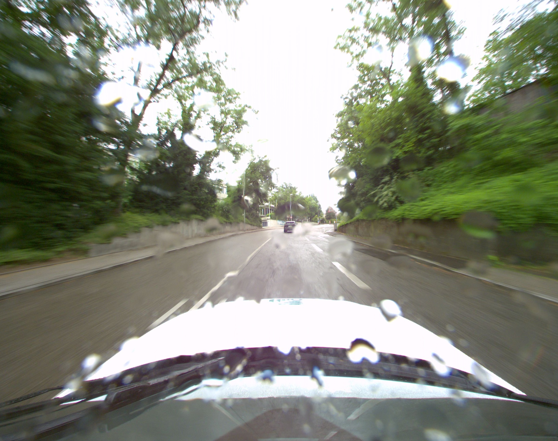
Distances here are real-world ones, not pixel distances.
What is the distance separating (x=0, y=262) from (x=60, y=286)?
3.01 meters

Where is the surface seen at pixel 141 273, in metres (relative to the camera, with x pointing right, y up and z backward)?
(-4.38, -1.64, -6.47)

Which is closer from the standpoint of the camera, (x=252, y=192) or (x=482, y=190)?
(x=482, y=190)

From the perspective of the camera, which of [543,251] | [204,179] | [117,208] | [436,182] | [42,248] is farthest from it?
[204,179]

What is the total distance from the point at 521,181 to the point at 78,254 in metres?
16.4

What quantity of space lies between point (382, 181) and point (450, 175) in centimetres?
315

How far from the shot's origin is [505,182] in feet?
23.7

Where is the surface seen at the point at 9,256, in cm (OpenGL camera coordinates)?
(-851, -114, -650)

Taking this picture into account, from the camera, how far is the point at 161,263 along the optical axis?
7.91 metres

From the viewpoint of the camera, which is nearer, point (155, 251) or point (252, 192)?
point (155, 251)

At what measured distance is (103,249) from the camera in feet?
30.8

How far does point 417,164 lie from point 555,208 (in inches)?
405

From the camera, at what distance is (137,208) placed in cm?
1437

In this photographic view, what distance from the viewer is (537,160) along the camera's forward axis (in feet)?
25.4

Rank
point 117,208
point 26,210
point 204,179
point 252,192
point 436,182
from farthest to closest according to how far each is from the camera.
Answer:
point 252,192 > point 204,179 > point 117,208 > point 436,182 > point 26,210

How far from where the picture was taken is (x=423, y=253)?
878 cm

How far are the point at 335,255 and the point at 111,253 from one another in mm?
10346

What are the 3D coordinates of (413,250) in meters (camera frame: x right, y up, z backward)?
(6.04, -1.41, -9.66)

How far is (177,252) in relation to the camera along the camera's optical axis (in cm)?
1072

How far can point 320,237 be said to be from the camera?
19.3m

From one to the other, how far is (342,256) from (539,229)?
5717 mm

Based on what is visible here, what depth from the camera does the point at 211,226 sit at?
901 inches

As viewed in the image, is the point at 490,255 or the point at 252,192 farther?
the point at 252,192
